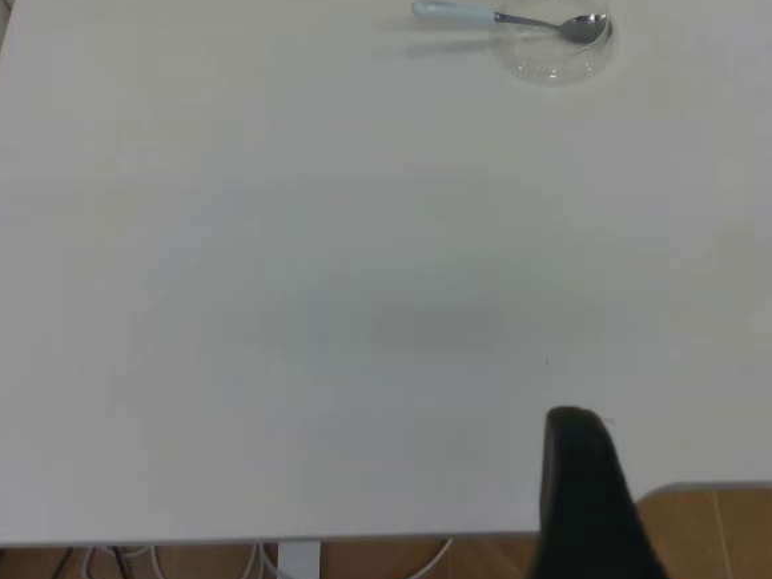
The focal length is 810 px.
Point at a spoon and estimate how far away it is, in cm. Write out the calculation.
Pixel: (583, 28)
Endpoints: (412, 12), (606, 30)
Span in the image = sqrt((606 - 412)^2 + (30 - 12)^2) = 195 px
Physical span: about 13.8 cm
Depth = focal length * physical span / span in the image = 810 * 13.8 / 195 = 57.3 cm
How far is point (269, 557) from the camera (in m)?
1.324
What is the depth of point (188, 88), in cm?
56.6
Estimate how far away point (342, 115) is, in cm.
55.5
